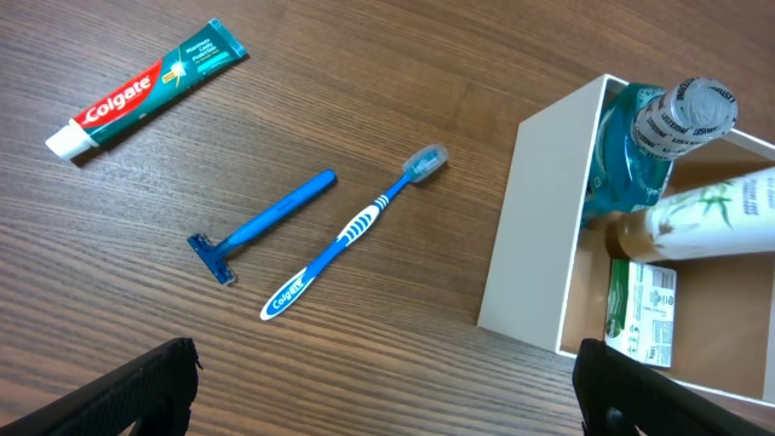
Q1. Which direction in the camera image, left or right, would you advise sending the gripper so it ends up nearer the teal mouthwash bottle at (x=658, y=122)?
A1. right

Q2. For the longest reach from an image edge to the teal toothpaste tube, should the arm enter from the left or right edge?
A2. right

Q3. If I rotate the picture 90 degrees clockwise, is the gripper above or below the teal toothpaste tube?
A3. below

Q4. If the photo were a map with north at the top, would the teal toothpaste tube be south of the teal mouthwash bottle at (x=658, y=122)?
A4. no

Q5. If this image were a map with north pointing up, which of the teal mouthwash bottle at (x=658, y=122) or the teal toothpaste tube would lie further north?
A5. the teal toothpaste tube

